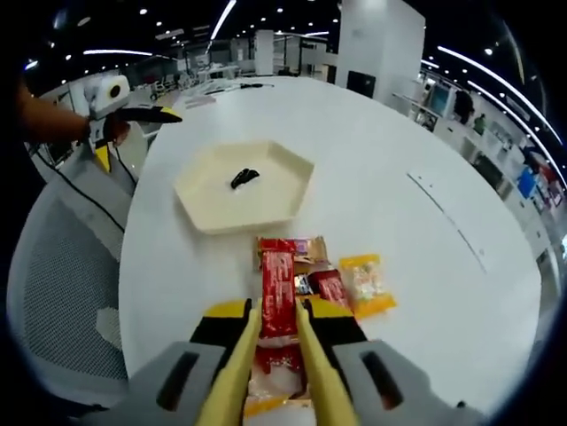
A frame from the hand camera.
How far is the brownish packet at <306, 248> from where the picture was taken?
Around 20.2 cm.
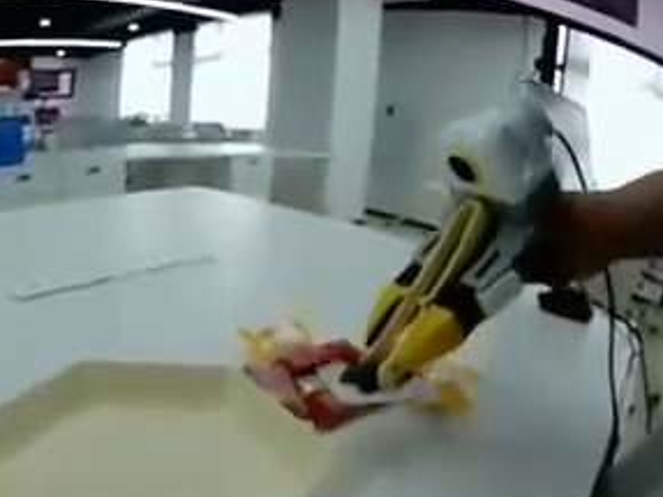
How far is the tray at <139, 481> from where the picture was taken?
Around 24.0 cm.
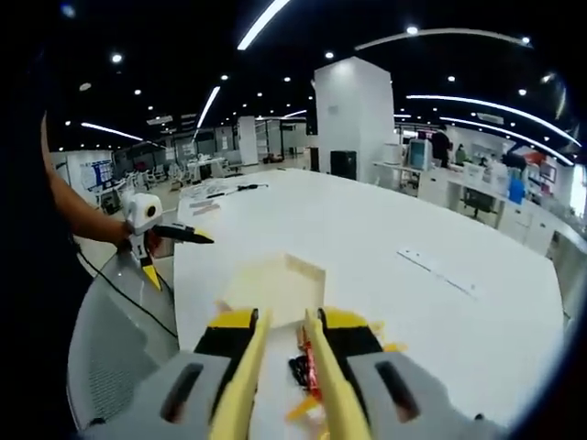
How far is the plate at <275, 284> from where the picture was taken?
Around 41.1 cm.
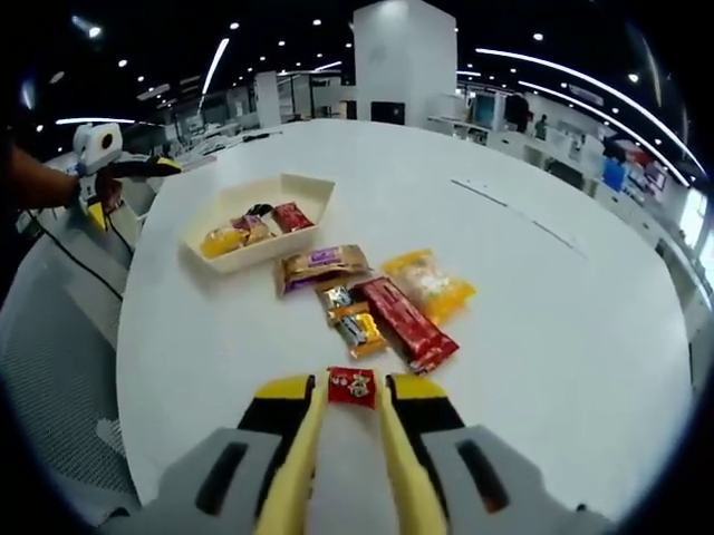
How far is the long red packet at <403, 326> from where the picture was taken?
Around 15.6 cm.
